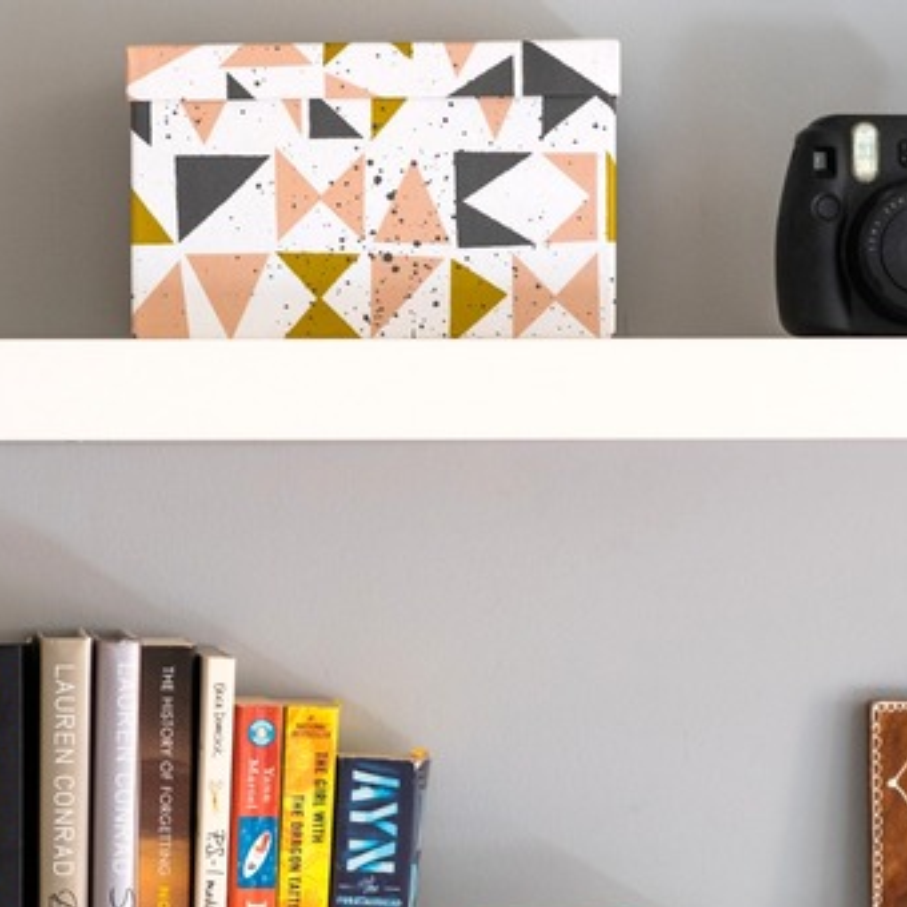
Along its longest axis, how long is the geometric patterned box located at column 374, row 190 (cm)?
About 26.0 centimeters.
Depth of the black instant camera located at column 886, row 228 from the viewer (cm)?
204.4 centimeters or so.
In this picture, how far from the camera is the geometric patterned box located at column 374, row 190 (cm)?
Looks like 210.3 centimeters.
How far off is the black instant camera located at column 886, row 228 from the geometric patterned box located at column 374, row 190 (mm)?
roughly 280 millimeters
